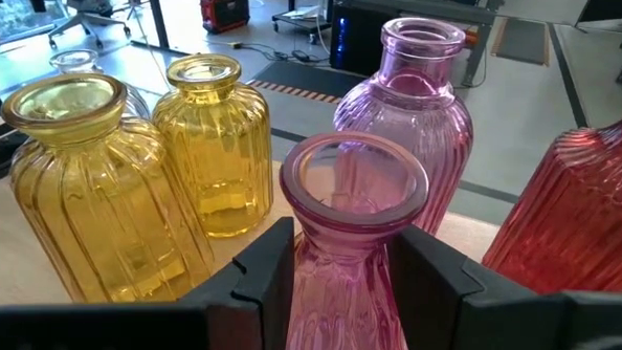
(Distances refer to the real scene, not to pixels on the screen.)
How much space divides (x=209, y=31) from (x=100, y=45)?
38.84 inches

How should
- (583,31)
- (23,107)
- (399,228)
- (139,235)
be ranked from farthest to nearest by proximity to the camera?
(583,31)
(139,235)
(23,107)
(399,228)

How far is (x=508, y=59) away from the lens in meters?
3.072

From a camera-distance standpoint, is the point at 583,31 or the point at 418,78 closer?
the point at 418,78

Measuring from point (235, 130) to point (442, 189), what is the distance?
101 mm

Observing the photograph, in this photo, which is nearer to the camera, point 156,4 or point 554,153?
point 554,153

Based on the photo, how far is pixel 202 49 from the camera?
9.813 ft

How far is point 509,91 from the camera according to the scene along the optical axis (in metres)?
2.600

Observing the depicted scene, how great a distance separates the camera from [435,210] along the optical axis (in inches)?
5.94

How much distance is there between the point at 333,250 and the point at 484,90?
2902 mm

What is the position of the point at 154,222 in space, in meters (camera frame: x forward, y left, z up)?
(0.136, 0.063, -0.019)

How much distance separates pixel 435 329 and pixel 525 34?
14.557ft

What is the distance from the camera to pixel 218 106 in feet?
0.547

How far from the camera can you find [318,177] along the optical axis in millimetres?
97

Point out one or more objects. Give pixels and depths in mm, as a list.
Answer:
- taller pink vase (407, 101): 129 mm
- red vase (585, 212): 127 mm

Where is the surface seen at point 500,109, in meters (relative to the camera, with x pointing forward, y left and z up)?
(2.390, -1.337, 0.463)

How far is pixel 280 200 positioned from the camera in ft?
0.767

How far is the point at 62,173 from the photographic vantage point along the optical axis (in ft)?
0.368
